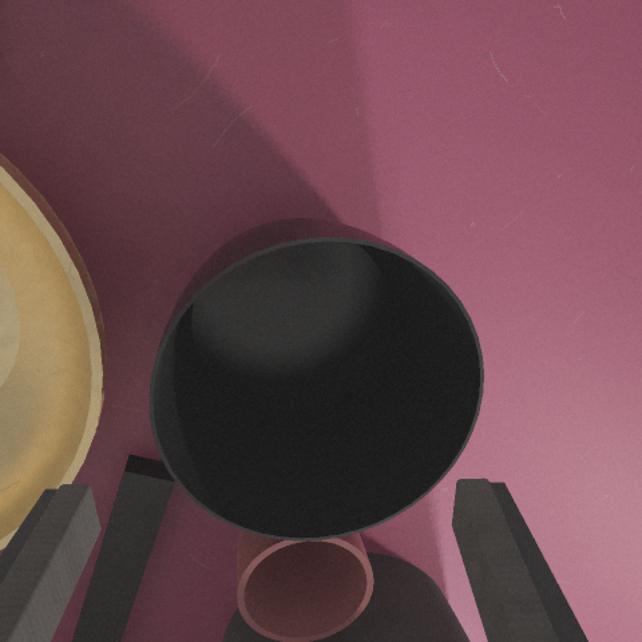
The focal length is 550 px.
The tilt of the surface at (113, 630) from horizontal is 0°.
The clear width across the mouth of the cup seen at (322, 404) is 9 cm.
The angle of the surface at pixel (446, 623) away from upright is 3°.
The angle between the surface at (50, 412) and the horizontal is 37°.
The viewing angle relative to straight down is 22°.
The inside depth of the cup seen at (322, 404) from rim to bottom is 7 cm.
